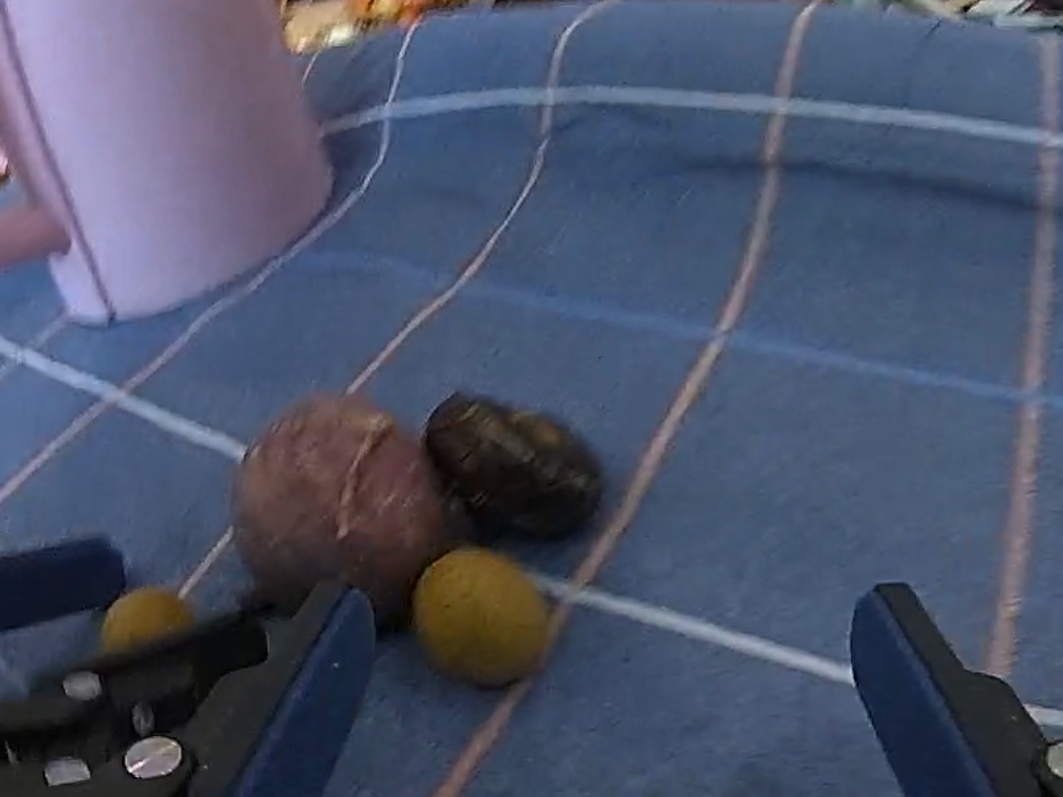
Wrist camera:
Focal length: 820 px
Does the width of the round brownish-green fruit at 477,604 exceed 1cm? Yep
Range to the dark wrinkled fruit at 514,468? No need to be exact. 17cm
